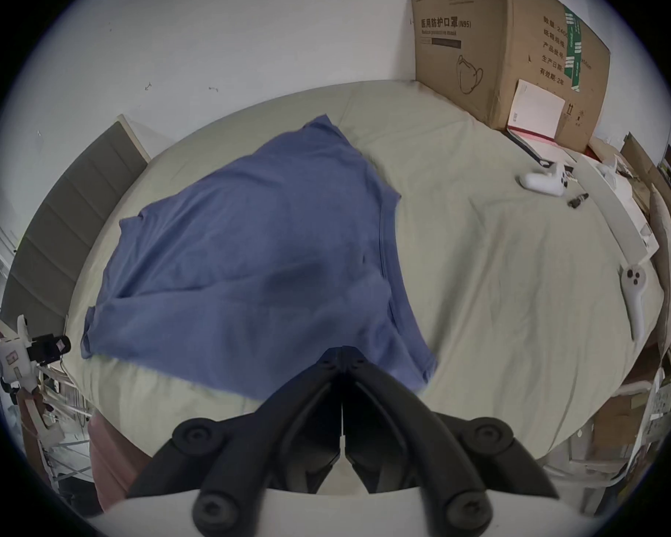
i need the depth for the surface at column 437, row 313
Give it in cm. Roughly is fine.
17 cm
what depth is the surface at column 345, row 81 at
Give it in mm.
676 mm
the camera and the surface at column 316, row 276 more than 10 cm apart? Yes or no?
yes
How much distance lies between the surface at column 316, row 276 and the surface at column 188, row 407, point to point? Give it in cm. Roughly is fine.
21 cm
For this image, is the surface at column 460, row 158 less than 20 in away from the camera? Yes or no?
yes
